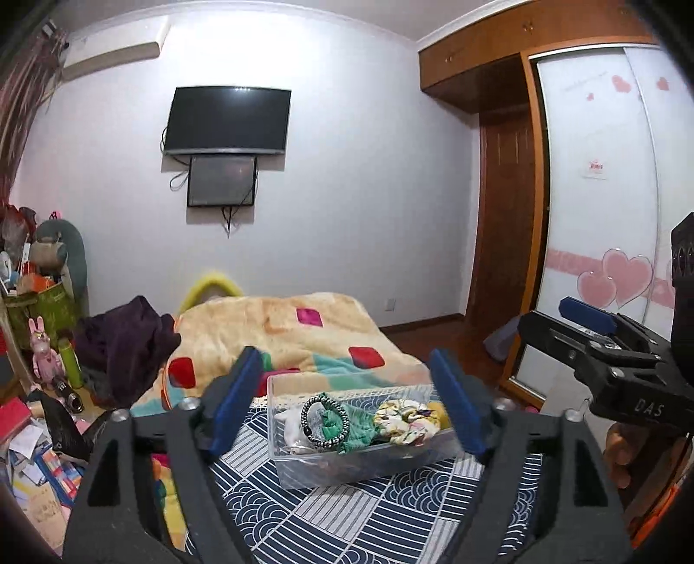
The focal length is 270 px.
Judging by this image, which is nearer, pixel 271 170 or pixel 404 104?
pixel 271 170

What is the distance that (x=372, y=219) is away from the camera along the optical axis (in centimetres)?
180.9

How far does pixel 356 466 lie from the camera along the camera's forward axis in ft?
0.800

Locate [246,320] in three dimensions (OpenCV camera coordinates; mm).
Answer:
(-318, 126, 790)

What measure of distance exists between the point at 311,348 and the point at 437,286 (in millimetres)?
1764

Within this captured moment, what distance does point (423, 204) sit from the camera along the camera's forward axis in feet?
6.449

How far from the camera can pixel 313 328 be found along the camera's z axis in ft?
2.684

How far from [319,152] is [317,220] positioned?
435 millimetres

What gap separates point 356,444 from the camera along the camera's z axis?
0.758 feet

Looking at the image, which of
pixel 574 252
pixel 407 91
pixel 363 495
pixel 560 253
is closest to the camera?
pixel 363 495

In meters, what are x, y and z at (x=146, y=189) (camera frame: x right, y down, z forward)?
(-1.150, -0.518, 1.139)

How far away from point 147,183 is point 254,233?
0.747 meters

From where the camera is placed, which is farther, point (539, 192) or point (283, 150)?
point (283, 150)

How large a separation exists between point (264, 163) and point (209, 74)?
0.738 m

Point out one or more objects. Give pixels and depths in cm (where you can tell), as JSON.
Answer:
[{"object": "clear plastic box", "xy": [347, 471]}, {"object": "green scrunchie", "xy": [360, 427], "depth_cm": 25.9}, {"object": "wardrobe", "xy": [607, 173]}, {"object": "colourful fleece blanket", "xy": [277, 329], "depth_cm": 77.6}, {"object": "TV", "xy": [227, 119], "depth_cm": 119.2}, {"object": "floral scrunchie", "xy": [401, 422], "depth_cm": 25.5}]

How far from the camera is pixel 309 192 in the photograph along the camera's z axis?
62.07 inches

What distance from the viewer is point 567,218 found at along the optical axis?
0.961m

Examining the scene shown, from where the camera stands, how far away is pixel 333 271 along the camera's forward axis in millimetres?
1777
